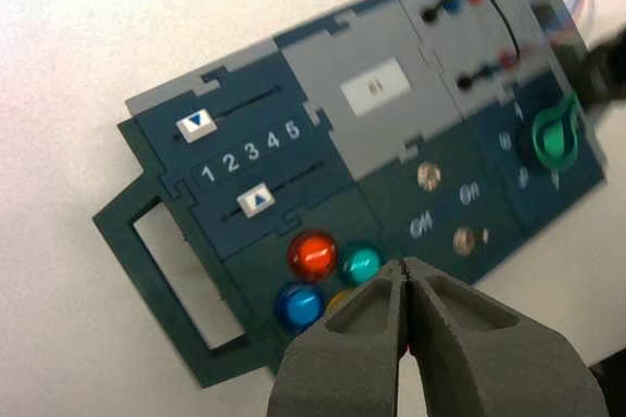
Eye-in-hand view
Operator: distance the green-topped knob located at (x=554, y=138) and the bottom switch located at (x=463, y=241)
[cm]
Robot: 10.9 cm
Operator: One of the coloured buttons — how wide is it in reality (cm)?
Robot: 3.1 cm
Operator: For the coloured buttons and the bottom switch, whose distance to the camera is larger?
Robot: the bottom switch
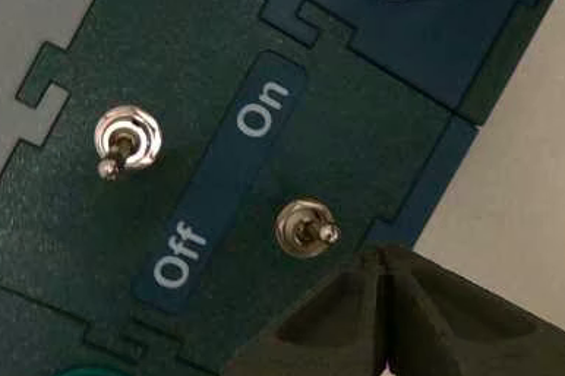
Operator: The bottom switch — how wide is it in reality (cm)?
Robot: 1.7 cm
